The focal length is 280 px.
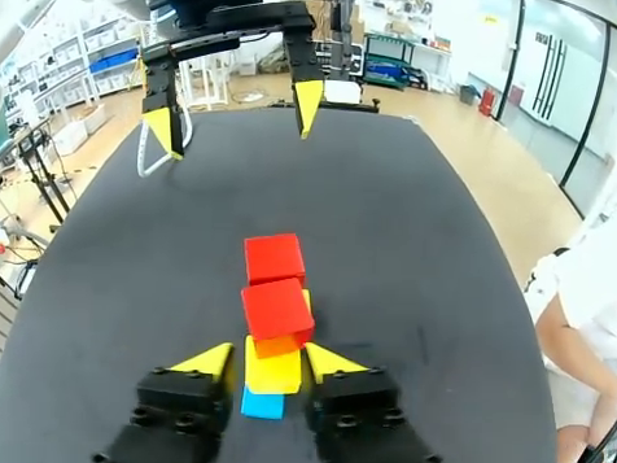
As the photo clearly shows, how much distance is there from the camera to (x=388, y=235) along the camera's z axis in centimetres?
33.4

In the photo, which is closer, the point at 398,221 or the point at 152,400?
the point at 152,400

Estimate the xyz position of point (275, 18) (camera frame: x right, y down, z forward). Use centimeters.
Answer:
(-1.9, -15.9, 15.8)

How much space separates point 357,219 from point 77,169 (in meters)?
2.542

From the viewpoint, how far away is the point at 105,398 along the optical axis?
16.3 centimetres

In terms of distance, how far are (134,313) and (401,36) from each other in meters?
4.554

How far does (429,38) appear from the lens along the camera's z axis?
3.204 meters

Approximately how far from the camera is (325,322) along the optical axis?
9.80 inches

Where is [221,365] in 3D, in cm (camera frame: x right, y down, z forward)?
(-2.8, 4.4, 7.9)

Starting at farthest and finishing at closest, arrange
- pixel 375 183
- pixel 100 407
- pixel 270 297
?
pixel 375 183
pixel 100 407
pixel 270 297

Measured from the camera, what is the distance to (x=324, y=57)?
2982mm

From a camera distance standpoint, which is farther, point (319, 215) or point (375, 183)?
point (375, 183)

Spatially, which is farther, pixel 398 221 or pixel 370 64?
pixel 370 64

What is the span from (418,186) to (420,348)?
0.266m

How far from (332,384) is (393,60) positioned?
4305mm

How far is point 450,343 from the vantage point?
23.7 cm

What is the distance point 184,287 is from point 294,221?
0.153m

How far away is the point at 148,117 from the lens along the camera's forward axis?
155 mm

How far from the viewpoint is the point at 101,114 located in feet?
7.439

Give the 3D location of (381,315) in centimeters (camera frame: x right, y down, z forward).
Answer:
(7.4, 8.2, 25.7)

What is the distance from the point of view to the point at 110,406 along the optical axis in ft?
0.524

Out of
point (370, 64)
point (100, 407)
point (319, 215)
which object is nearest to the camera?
point (100, 407)

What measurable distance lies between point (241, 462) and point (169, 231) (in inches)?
10.73
